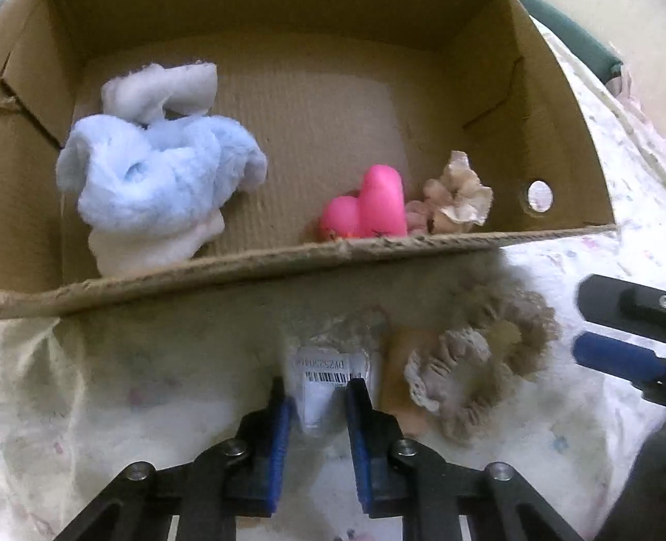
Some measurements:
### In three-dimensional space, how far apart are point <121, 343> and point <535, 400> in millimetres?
212mm

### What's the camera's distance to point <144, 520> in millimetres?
44mm

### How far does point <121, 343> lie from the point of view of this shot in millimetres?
111mm

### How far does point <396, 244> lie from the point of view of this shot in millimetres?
70mm

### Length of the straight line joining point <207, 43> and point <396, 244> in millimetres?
198mm

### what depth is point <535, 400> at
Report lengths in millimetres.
142mm

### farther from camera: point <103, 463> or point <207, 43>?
point <207, 43>

